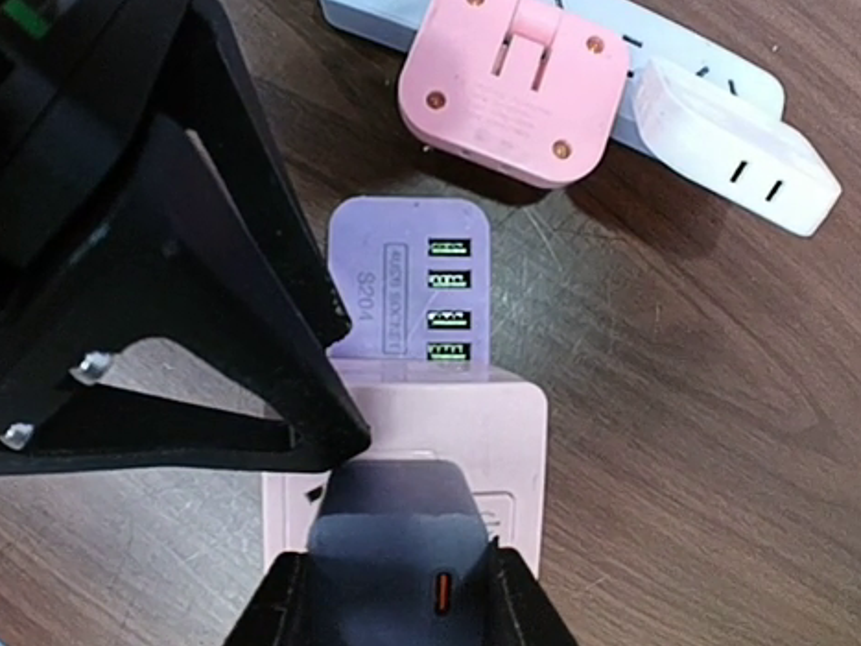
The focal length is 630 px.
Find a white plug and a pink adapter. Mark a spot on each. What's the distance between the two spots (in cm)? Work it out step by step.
White plug: pixel (729, 148), depth ≈ 14.4 cm
Pink adapter: pixel (511, 83), depth ≈ 17.9 cm
Difference in the image plane ≈ 5.6 cm
Depth difference = 17.9 - 14.4 = 3.5 cm
Total distance = sqrt(difference in the image plane^2 + depth difference^2) = sqrt(5.6^2 + 3.5^2) = 6.6 cm
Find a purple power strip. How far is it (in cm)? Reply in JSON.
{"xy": [408, 259], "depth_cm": 18.6}
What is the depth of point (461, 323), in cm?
18.4
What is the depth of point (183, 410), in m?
0.10
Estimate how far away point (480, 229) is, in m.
0.19
